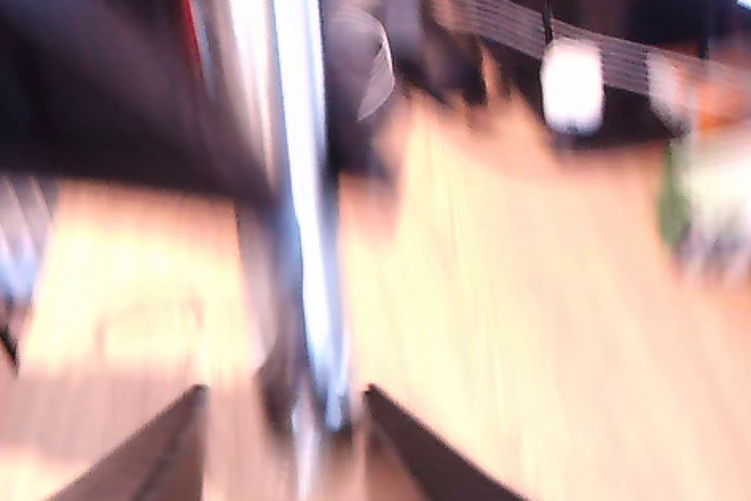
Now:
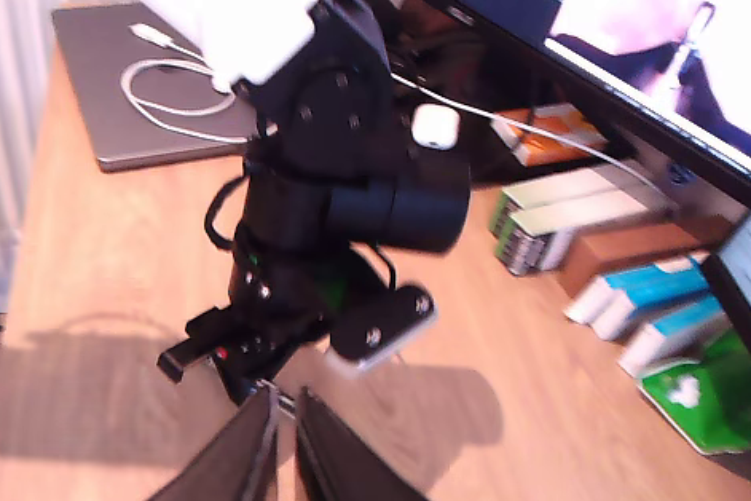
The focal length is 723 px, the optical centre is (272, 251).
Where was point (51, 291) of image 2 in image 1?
[88, 281]
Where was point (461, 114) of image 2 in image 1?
[606, 63]
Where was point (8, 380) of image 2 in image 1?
[26, 392]
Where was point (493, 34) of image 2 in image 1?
out of view
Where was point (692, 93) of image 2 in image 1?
out of view
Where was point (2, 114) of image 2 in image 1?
hidden
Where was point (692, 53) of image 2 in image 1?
out of view
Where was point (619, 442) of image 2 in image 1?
out of view
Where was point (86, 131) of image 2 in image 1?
hidden
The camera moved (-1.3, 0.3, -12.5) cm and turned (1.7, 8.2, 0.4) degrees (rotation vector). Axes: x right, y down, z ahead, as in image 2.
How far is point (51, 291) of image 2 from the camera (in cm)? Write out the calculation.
In image 1: (88, 281)
Lens distortion: small
Without the rotation = (88, 281) rotated by (-1.7, -8.2, -0.4) degrees = (-27, 306)
Disparity in x = -27 - 51 = -78 px
Pixels from centre = -27 - 272 = -299 px
Depth = (focal length * move right - pixels from centre * move ahead) / disparity = (723 * (-1.3) - (-299) * (-12.5)) / (-78) = (-939.9 - 3737.5) / (-78) = -4677.4 / (-78) = 60.0 cm
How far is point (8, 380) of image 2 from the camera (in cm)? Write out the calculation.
In image 1: (26, 392)
Lens distortion: small
Without the rotation = (26, 392) rotated by (-1.7, -8.2, -0.4) degrees = (-97, 426)
Disparity in x = -97 - 8 = -105 px
Pixels from centre = -97 - 272 = -369 px
Depth = (focal length * move right - pixels from centre * move ahead) / disparity = (723 * (-1.3) - (-369) * (-12.5)) / (-105) = (-939.9 - 4612.5) / (-105) = -5552.4 / (-105) = 52.9 cm
